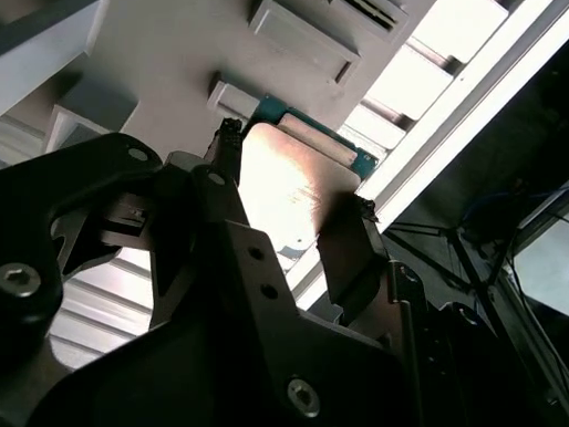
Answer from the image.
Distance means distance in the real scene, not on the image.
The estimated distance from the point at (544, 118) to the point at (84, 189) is 132.0 cm.
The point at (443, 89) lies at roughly 25.4 cm from the camera.
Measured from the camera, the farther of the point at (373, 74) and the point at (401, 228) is the point at (401, 228).
